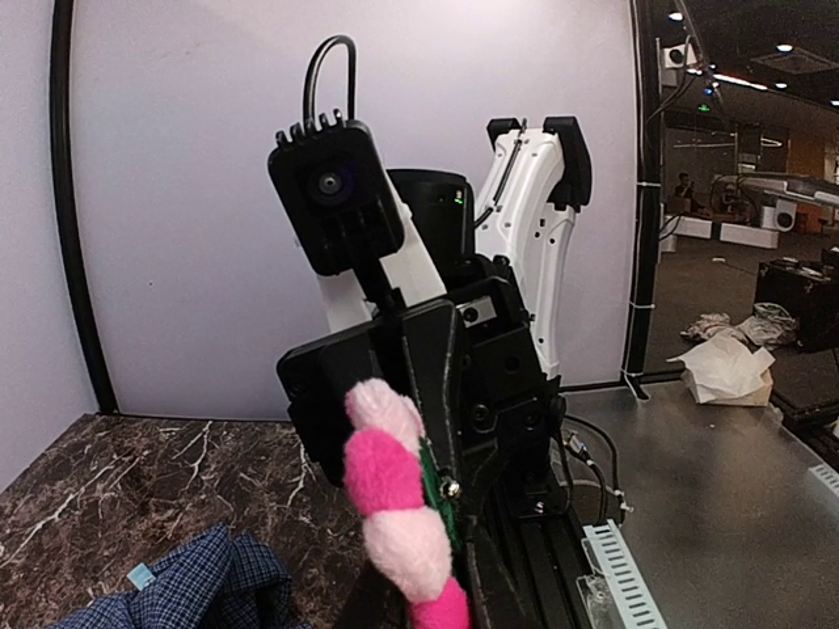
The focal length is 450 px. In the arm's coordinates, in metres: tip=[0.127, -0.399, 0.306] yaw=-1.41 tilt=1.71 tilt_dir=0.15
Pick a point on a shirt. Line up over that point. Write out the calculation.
Shirt: at (197, 590)
Spot straight below the gripper: (424, 550)
Gap right in the image ≈ -0.182 m
Gap up in the image ≈ 0.125 m, after correcting for the viewing angle (in raw pixels, the point is below the landing spot)
Image right, in the arm's axes = (cos(yaw), sin(yaw)) = (cos(-1.41), sin(-1.41)) = (0.160, -0.987)
Image up, in the arm's axes = (-sin(yaw), cos(yaw)) = (0.987, 0.160)
Move = gap right · image right + gap up · image up = -0.182 · (0.160, -0.987) + 0.125 · (0.987, 0.160) = (0.094, 0.200) m
New position = tip + move = (0.127, -0.399) + (0.094, 0.200) = (0.221, -0.199) m
Distance to move = √(0.094² + 0.200²) = 0.221 m
Lined up before the move (within 0.02 m)? 0.221 ≥ 0.02, so no
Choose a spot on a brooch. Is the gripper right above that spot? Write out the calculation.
Brooch: at (399, 505)
Spot straight below the gripper: (424, 550)
Gap right in the image ≈ -0.002 m
Gap up in the image ≈ -0.018 m, after correcting for the viewing angle (in raw pixels, the point is above the landing spot)
Image right, in the arm's axes = (cos(yaw), sin(yaw)) = (cos(-1.41), sin(-1.41)) = (0.160, -0.987)
Image up, in the arm's axes = (-sin(yaw), cos(yaw)) = (0.987, 0.160)
Move = gap right · image right + gap up · image up = -0.002 · (0.160, -0.987) + (-0.018) · (0.987, 0.160) = (-0.018, -0.001) m
New position = tip + move = (0.127, -0.399) + (-0.018, -0.001) = (0.109, -0.400) m
Distance to move = √((-0.018)² + (-0.001)²) = 0.018 m
Lined up (within 0.02 m)? 0.018 < 0.02, so yes
